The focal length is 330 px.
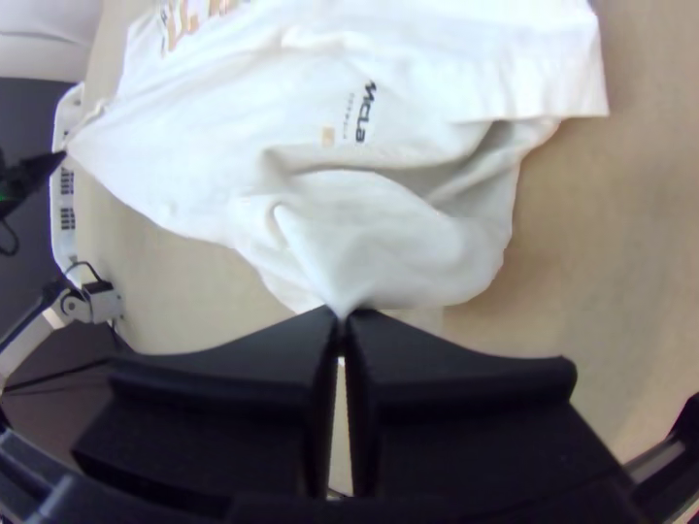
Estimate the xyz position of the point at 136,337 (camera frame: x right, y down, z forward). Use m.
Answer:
(-0.368, 0.142, 0.487)

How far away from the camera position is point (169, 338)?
418 mm

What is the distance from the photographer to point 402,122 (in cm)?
18.2

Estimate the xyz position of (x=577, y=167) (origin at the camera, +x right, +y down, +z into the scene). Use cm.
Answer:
(14.0, -5.3, 16.3)

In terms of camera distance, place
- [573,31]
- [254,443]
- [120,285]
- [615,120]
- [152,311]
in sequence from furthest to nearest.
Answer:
[120,285], [152,311], [615,120], [573,31], [254,443]

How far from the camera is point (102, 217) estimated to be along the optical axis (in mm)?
491

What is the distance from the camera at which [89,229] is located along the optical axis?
0.54m

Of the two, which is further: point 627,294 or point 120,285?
point 120,285

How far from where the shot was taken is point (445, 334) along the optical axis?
8.85 inches

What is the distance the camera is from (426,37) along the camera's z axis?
0.16 meters

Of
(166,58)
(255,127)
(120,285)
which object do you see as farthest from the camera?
(120,285)

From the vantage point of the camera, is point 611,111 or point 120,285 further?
point 120,285

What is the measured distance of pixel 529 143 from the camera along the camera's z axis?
158mm

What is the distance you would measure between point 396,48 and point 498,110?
0.07 metres

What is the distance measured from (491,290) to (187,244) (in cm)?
31.6

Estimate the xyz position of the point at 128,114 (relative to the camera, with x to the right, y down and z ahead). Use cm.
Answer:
(-25.2, -16.0, 29.0)

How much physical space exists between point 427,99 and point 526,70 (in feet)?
0.20

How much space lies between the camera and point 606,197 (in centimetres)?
15.7

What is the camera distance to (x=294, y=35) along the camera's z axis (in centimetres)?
20.0

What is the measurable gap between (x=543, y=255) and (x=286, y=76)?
216 millimetres

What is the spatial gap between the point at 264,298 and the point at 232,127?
155 millimetres

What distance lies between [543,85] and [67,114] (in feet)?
4.14

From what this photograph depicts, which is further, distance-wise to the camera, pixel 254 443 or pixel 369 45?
pixel 369 45
